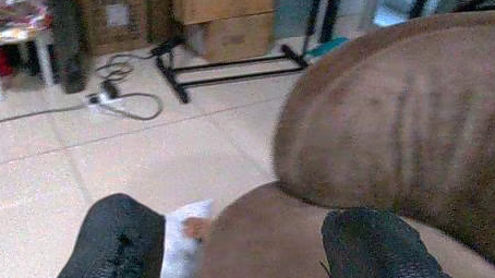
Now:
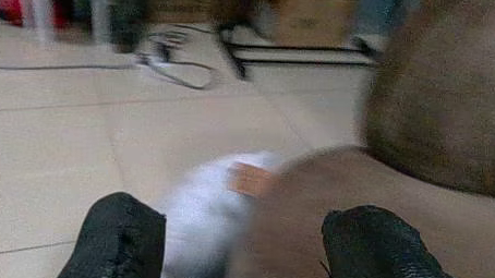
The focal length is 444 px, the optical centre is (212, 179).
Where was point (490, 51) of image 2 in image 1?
[350, 118]
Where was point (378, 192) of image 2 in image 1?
[289, 226]
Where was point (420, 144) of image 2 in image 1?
[316, 184]
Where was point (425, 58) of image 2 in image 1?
[308, 126]
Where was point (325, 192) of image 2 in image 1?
[251, 232]
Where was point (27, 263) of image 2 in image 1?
out of view
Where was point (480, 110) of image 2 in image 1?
[351, 157]
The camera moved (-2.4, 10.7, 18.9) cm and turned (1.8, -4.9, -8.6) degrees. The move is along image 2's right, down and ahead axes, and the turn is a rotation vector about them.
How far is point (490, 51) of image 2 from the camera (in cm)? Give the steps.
Same point in image 1: (350, 118)
Lens distortion: small
Without the rotation = (350, 118) rotated by (-1.8, 4.9, 8.6) degrees = (399, 155)
Disparity in y = 155 - 51 = 104 px
Pixels from centre = 155 - 179 = -24 px
Depth = (focal length * move down - pixels from centre * move ahead) / disparity = (444 * 10.7 - (-24) * 18.9) / 104 = (4750.8 - (-453.6)) / 104 = 5204.4 / 104 = 50.0 cm
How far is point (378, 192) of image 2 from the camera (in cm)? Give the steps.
Same point in image 1: (289, 226)
Lens distortion: small
Without the rotation = (289, 226) rotated by (-1.8, 4.9, 8.6) degrees = (320, 255)
Disparity in y = 255 - 192 = 63 px
Pixels from centre = 255 - 179 = 76 px
Depth = (focal length * move down - pixels from centre * move ahead) / disparity = (444 * 10.7 - 76 * 18.9) / 63 = (4750.8 - 1436.4) / 63 = 3314.4 / 63 = 52.6 cm
